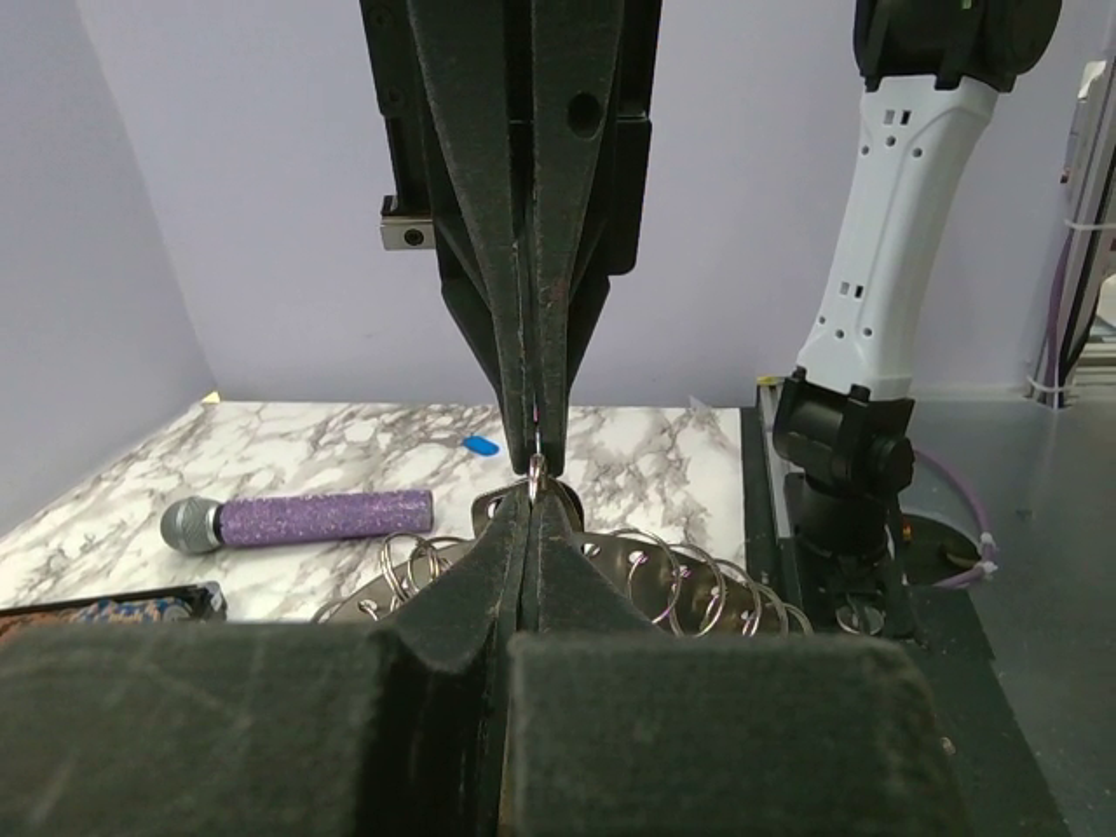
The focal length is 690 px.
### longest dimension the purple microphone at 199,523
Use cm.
23.7 centimetres

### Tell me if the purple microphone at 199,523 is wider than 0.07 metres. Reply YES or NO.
NO

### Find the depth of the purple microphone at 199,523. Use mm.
593 millimetres

